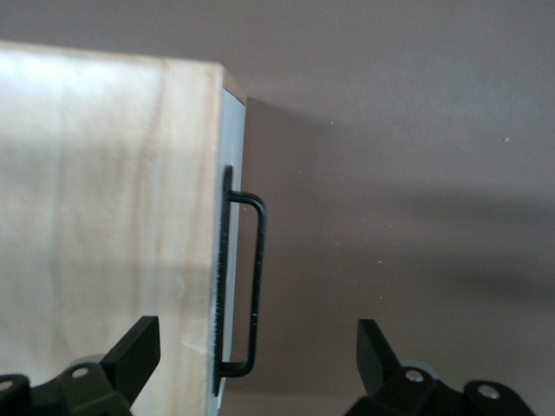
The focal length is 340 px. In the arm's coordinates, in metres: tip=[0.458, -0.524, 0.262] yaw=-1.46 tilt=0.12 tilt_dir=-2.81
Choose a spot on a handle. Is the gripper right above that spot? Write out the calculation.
Handle: at (224, 368)
Going straight down, the gripper lands at: (263, 258)
Error right in the image ≈ -0.037 m
Error up in the image ≈ -0.097 m
Image right, in the arm's axes = (cos(yaw), sin(yaw)) = (cos(-1.46), sin(-1.46)) = (0.111, -0.994)
Image up, in the arm's axes = (-sin(yaw), cos(yaw)) = (0.994, 0.111)
Move = error right × image right + error up × image up = -0.037 × (0.111, -0.994) + (-0.097) × (0.994, 0.111) = (-0.101, 0.026) m
Goal = tip + move = (0.458, -0.524) + (-0.101, 0.026) = (0.357, -0.498) m
Distance to move = √((-0.101)² + 0.026²) = 0.104 m
Lined up (within 0.02 m)? 0.104 ≥ 0.02, so no
